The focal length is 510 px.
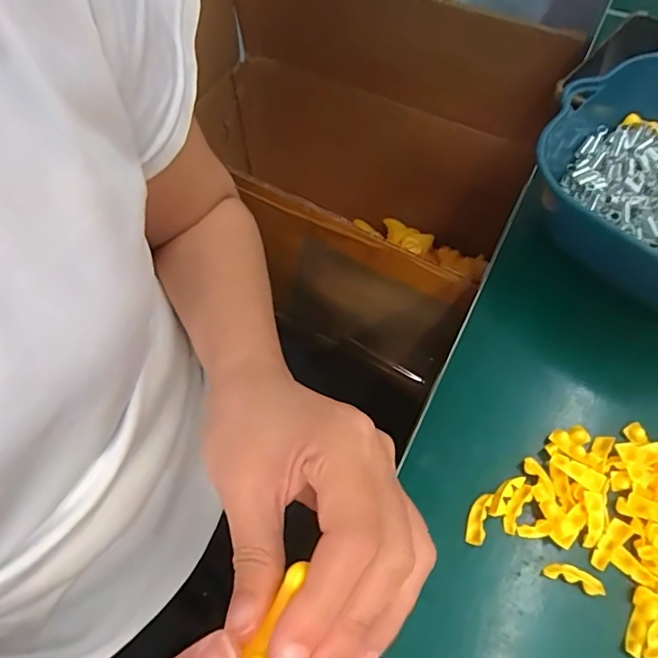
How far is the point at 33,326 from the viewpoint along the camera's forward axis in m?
0.198

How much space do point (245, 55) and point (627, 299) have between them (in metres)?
0.718

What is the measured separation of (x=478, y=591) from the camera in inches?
10.89

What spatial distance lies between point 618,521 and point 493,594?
8.1 centimetres

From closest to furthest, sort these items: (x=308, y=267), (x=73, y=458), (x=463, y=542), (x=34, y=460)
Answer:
(x=34, y=460)
(x=73, y=458)
(x=463, y=542)
(x=308, y=267)

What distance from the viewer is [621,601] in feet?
0.894

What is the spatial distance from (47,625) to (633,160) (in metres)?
0.491

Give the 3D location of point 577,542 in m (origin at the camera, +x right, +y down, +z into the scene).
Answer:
(0.138, 0.118, 0.285)

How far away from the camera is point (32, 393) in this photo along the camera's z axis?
207mm

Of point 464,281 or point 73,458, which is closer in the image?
point 73,458

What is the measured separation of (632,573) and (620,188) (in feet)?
0.829

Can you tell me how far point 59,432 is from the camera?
0.742 feet

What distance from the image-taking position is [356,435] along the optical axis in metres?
0.179

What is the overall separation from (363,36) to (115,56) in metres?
0.572

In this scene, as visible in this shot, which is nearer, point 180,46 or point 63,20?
point 63,20

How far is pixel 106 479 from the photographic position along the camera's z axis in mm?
289

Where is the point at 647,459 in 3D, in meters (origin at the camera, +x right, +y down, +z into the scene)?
(0.183, 0.075, 0.296)

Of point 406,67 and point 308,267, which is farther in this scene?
point 406,67

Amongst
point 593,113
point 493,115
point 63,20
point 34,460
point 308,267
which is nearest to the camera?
point 63,20

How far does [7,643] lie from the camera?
0.968 ft

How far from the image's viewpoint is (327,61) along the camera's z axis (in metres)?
0.759

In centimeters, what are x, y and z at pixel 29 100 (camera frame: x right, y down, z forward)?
(-10.5, -8.0, 18.0)

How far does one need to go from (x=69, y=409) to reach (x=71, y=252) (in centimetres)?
7.0
